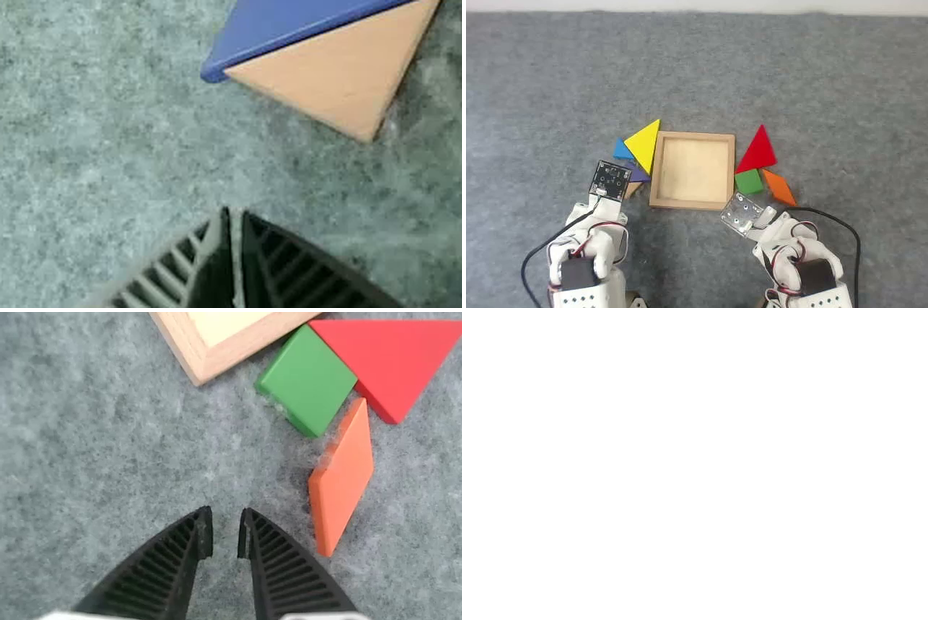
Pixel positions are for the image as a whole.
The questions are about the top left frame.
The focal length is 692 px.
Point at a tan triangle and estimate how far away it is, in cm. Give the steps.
Position in the image: (344, 71)
Edges: (332, 30), (371, 138)
Size in the image = sqrt((371 - 332)^2 + (138 - 30)^2) = 115 px
True size ≈ 2.4 cm
Depth = focal length * true size / size in the image = 692 * 2.4 / 115 = 14.4 cm
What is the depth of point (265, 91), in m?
0.149
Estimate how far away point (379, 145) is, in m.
0.145
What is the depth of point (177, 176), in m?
0.157
